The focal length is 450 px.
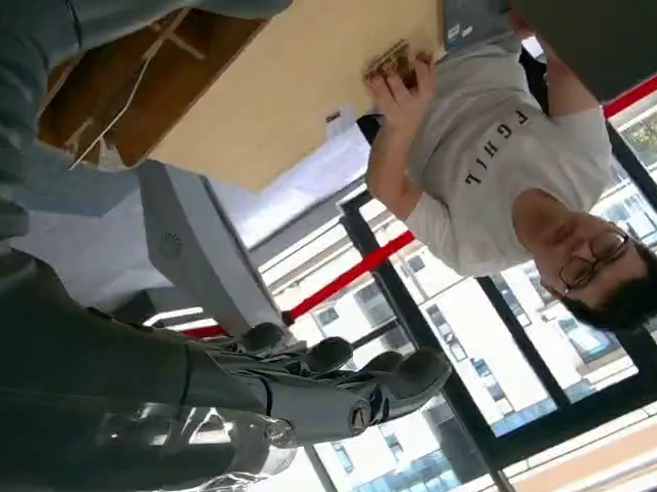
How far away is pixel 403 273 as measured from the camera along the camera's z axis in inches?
146.49

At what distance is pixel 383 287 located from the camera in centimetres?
371.0

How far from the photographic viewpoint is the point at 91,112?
0.271 m

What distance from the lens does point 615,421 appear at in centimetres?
315.1

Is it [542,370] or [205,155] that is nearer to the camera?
[205,155]

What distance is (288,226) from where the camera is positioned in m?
3.740

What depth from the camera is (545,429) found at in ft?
10.613

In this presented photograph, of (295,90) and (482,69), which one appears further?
(482,69)

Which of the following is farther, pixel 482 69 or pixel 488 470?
pixel 488 470

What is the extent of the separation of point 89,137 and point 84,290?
2.800m

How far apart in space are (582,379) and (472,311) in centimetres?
89.3

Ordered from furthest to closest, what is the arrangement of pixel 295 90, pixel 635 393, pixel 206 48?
1. pixel 635 393
2. pixel 295 90
3. pixel 206 48

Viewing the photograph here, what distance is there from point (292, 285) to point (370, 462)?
1871 mm

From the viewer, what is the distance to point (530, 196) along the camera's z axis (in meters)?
0.893

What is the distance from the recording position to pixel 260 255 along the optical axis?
3823 mm

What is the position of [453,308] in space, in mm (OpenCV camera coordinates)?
(1000, 499, 3560)

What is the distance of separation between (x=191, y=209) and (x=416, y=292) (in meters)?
2.520

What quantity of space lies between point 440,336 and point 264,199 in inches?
70.77

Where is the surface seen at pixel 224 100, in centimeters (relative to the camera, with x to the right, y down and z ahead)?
(-12.3, -17.1, 52.4)

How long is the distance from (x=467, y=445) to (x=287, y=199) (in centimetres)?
246.5

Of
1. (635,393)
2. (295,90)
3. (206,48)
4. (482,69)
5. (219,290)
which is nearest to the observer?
(206,48)

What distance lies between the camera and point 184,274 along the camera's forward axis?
1.443 m

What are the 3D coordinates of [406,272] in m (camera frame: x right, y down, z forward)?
(0.647, 0.219, 3.717)
